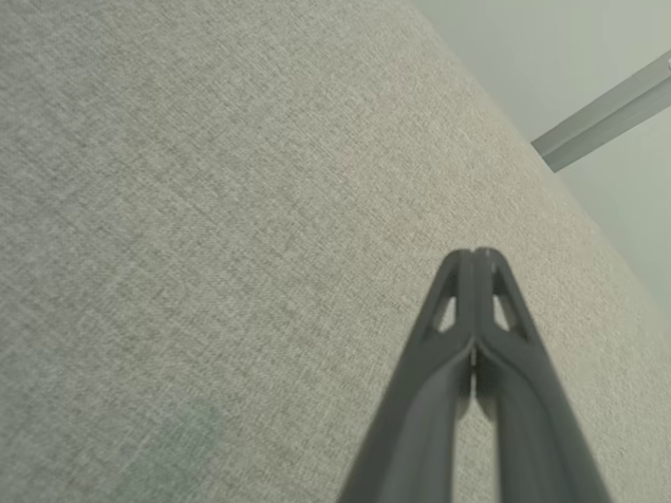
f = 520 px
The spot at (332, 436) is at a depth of 160 mm.
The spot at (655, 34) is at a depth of 523 mm.
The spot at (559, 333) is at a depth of 258 mm.
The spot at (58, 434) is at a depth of 125 mm.
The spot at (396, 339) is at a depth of 189 mm.
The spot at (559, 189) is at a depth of 370 mm.
